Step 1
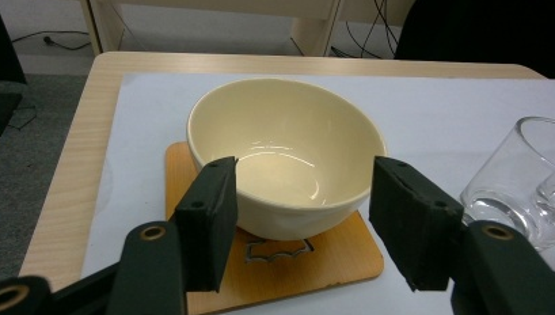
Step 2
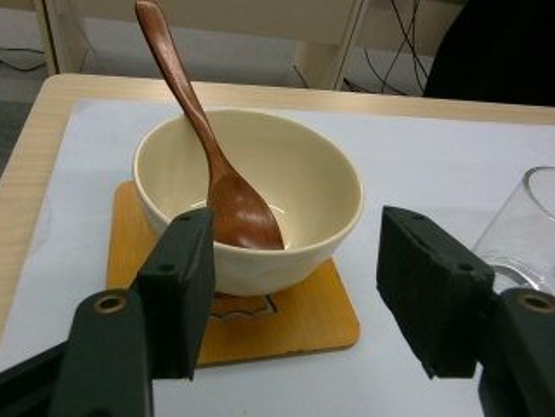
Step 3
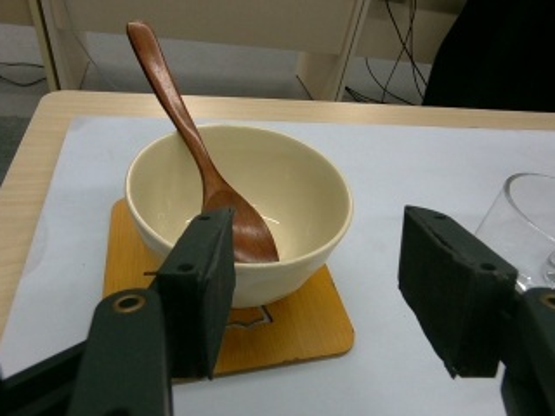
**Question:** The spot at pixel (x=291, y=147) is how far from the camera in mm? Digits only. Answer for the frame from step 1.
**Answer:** 240

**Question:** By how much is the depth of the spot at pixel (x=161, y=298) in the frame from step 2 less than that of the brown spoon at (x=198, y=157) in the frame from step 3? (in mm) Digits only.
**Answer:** 155

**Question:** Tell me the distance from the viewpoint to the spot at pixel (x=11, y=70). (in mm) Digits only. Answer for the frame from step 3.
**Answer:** 1763

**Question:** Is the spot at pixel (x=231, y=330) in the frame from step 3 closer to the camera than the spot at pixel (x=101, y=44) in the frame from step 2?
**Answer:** Yes

